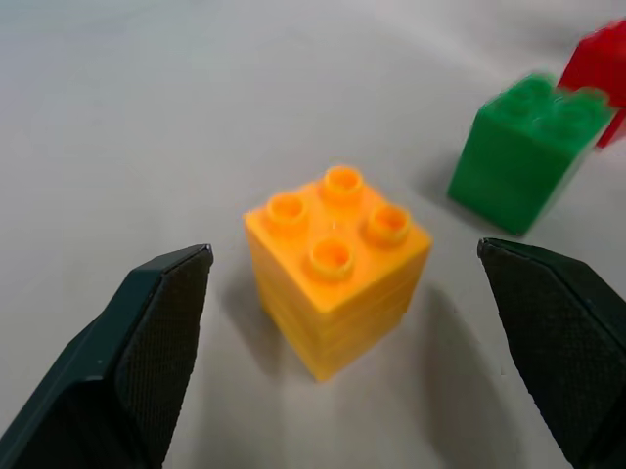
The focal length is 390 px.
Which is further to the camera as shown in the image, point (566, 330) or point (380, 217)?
point (380, 217)

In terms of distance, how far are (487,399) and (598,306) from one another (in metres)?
0.048

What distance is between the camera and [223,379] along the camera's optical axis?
4.03 inches

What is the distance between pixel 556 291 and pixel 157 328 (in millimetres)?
71

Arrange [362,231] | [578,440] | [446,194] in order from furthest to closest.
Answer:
[446,194]
[362,231]
[578,440]

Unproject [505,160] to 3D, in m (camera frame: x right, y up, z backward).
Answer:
(0.059, 0.023, -0.118)

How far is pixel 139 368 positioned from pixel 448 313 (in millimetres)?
87

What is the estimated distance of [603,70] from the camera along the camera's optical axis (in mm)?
153

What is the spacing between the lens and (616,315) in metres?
0.060

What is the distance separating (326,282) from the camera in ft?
0.261

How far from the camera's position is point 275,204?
0.293 ft

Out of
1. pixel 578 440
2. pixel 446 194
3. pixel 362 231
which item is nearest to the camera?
pixel 578 440

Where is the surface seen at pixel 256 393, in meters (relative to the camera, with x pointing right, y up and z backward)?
(-0.015, -0.041, -0.100)

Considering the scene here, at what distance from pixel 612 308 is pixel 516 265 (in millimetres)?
24

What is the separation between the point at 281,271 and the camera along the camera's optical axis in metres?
0.084

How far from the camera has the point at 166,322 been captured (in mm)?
71

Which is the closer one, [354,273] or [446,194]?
[354,273]

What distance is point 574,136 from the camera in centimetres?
10.9

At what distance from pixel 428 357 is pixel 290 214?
0.183ft

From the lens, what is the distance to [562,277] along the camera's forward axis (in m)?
0.069

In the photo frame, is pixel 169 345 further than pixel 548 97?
No

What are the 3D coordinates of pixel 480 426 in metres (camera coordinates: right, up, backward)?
(0.042, -0.047, -0.095)

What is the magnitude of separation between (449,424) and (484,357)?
22 millimetres
